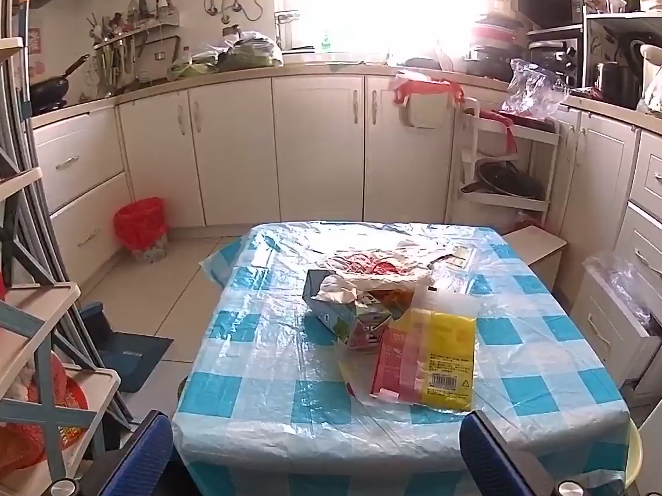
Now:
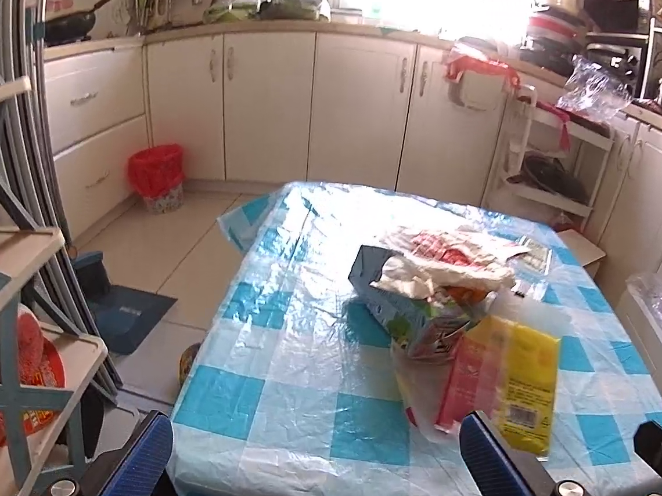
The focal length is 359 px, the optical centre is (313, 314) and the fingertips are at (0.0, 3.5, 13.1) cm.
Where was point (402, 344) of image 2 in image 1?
[345, 341]
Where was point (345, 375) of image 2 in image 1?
[301, 367]
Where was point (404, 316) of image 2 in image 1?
[343, 319]
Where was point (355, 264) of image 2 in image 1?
[306, 286]
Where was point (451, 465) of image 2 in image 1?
[385, 422]
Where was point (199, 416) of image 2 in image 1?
[196, 406]
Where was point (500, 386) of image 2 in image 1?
[422, 361]
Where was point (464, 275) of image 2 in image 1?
[383, 281]
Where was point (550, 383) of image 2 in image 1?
[468, 354]
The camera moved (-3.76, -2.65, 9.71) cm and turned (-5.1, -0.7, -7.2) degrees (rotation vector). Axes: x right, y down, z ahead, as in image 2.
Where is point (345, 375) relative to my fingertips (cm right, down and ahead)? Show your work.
Match in image 1: (301, 367)
Lens distortion: small
Without the rotation = (301, 367) rotated by (5.1, 0.7, 7.2) degrees = (301, 333)
Parallax in x = 301 - 345 = -44 px
Pixels from centre = 301 - 313 = -12 px
Depth = (focal length · move right - pixels from centre · move ahead) / parallax = (359 · (-3.76) - (-12) · 9.71) / (-44) = (-1349.84 - (-116.52)) / (-44) = -1233.32 / (-44) = 28.0 cm
Right of the camera = (x - centre x) · depth / focal length = (345 - 313) · 28.0 / 359 = 2.5 cm
Down from the camera = (y - centre y) · depth / focal length = (375 - 314) · 28.0 / 359 = 4.8 cm
Offset = (right, down, depth) - fingertips = (2.5, 4.8, 28.0) - (0.0, 3.5, 13.1) = (2.5, 1.3, 14.9) cm
Between the fingers? no
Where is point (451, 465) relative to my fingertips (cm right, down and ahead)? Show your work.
Match in image 1: (385, 422)
Lens distortion: too large to triangulate
Depth by eye ≈ 21.7 cm
Right of the camera ≈ 9.4 cm
Down from the camera ≈ 10.4 cm
Offset = (right, down, depth) - fingertips = (9.4, 10.4, 21.7) - (0.0, 3.5, 13.1) = (9.4, 6.9, 8.6) cm
Between the fingers? no
